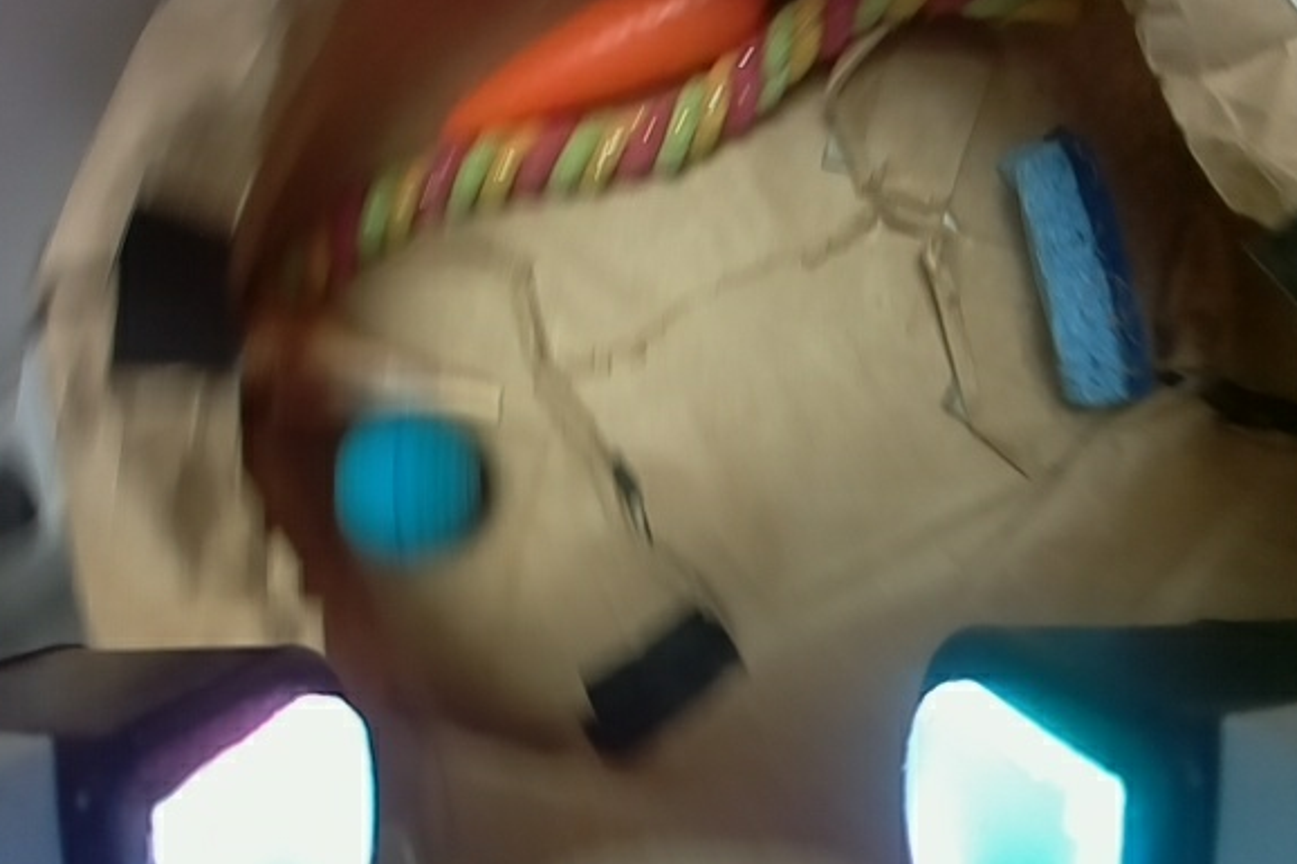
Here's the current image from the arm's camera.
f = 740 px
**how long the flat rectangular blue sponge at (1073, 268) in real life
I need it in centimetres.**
Approx. 6.8 centimetres

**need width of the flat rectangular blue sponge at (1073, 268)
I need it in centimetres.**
Approx. 2.1 centimetres

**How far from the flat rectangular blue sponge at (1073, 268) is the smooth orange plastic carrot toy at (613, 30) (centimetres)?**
Approx. 12.9 centimetres

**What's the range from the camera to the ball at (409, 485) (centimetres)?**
Approx. 19.0 centimetres

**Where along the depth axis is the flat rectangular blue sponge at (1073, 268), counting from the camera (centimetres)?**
Approx. 17.4 centimetres

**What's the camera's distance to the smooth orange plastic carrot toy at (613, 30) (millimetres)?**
Approx. 187 millimetres

